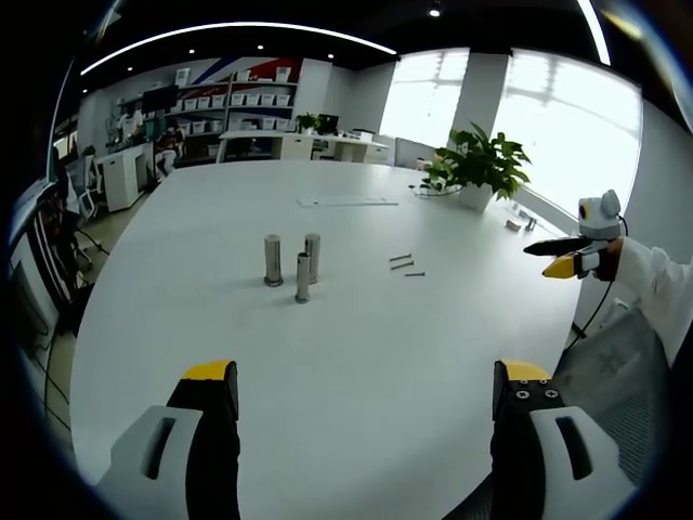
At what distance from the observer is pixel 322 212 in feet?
1.644

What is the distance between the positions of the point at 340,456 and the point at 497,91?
3176mm

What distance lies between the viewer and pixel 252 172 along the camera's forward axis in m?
0.704

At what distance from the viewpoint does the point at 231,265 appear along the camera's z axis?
0.292 m

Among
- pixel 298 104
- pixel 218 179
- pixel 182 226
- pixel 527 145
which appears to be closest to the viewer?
pixel 182 226

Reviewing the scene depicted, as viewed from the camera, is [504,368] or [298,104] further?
[298,104]

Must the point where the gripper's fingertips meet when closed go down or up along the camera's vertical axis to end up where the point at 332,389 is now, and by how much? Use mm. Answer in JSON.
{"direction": "down", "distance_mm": 55}

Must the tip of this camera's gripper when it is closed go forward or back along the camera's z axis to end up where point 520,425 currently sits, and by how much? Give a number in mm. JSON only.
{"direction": "back", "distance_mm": 67}

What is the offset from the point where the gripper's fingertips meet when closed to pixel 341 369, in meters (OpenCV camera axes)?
(-0.022, 0.043, 0.088)

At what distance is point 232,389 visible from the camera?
0.261 ft

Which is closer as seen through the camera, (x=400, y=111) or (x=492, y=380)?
(x=492, y=380)

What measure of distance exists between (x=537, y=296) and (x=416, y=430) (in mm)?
418

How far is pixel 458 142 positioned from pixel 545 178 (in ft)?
5.775

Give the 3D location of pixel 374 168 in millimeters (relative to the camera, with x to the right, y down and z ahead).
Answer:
(69, -494, 1107)

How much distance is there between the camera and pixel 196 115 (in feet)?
10.276

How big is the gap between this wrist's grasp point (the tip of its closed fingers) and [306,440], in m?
0.097

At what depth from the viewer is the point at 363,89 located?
13.177ft

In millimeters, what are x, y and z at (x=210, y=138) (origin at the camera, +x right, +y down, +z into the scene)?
(-3243, -2724, 3589)

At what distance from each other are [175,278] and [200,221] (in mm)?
184

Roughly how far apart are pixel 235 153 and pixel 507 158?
4.059m

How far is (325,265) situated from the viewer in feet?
1.112

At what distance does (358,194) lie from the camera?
67.0cm

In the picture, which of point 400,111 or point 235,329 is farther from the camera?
point 400,111

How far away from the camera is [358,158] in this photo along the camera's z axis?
10.748 feet

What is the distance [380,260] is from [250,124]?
16.886 ft

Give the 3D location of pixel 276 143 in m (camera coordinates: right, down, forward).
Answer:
(-1.205, -1.730, 2.793)

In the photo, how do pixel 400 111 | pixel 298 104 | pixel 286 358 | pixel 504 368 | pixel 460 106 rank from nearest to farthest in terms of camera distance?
pixel 504 368
pixel 286 358
pixel 460 106
pixel 400 111
pixel 298 104
